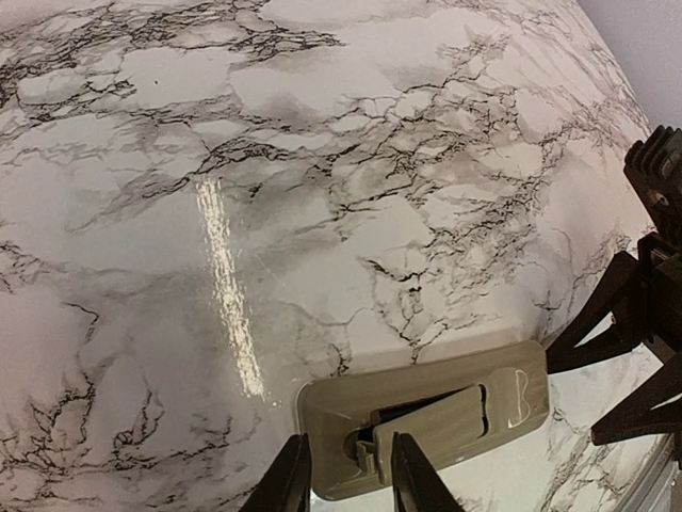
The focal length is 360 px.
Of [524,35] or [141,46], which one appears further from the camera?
[524,35]

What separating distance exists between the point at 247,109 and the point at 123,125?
5.9 centimetres

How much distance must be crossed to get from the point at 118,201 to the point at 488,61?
27.4 cm

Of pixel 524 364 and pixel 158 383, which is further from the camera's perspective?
pixel 524 364

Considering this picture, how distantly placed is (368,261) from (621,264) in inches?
5.72

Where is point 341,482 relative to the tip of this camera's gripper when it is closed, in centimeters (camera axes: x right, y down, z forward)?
(-0.3, 2.8, 2.3)

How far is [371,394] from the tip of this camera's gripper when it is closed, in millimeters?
36

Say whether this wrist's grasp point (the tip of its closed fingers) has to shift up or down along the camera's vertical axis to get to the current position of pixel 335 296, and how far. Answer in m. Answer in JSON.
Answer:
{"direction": "up", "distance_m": 0.039}

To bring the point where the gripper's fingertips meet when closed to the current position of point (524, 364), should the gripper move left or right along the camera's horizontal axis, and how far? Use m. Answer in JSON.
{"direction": "right", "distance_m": 0.086}

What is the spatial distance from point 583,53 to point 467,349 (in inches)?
17.75

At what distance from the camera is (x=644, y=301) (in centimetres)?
16.2

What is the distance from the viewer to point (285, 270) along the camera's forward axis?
0.146 metres

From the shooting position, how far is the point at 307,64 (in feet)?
0.573

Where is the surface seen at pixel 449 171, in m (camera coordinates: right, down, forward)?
(0.057, -0.052, 0.193)

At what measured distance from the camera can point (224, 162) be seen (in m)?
0.146

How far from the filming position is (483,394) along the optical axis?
0.142m

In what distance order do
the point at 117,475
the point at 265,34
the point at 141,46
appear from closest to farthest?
the point at 117,475, the point at 141,46, the point at 265,34

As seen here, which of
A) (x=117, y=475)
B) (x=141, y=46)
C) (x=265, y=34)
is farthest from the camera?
(x=265, y=34)

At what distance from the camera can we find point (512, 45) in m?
0.269

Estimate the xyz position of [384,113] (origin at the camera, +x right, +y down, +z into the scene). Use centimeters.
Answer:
(2.0, -8.2, 18.5)

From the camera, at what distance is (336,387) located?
12.6cm

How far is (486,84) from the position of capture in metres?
0.231

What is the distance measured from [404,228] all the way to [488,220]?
59 millimetres

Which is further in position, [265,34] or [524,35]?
[524,35]

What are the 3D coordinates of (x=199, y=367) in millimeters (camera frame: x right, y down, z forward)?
(-56, 39, 124)

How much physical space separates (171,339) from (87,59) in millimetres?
148

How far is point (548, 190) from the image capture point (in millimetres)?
228
